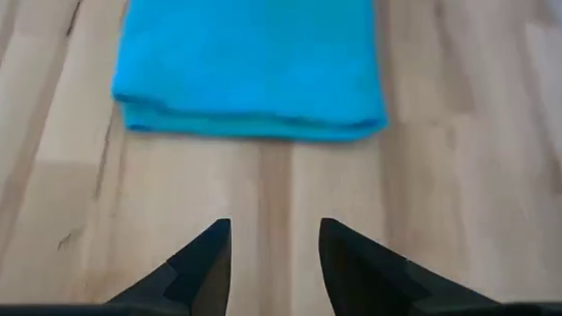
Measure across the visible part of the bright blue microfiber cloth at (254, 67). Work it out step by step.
Physical size: about 21.0 cm
Endpoints: (117, 67), (377, 67)
Size in pixels = 377 - 117 = 260 px
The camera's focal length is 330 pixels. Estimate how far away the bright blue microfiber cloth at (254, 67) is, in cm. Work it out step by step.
Depth = focal length * physical size / size in pixels = 330 * 21.0 / 260 = 26.7 cm
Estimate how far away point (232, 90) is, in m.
0.256
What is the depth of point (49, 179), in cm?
22.7
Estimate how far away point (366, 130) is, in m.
0.254
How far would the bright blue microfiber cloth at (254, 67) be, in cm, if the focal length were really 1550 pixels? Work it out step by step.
Depth = focal length * physical size / size in pixels = 1550 * 21.0 / 260 = 125.2 cm
